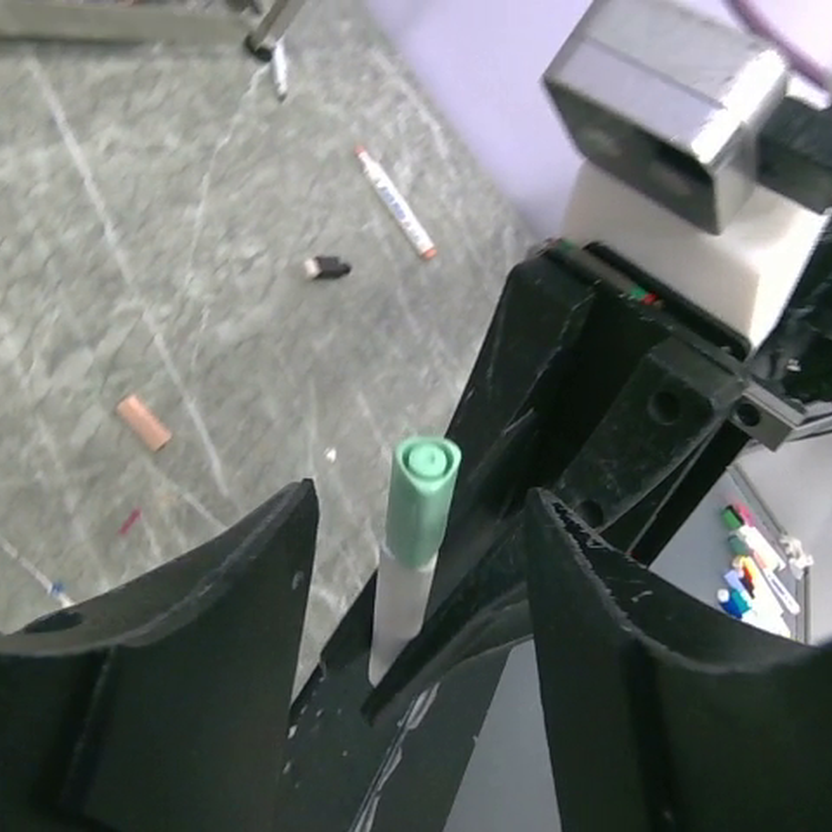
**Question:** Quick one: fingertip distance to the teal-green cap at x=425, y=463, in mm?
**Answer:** 30

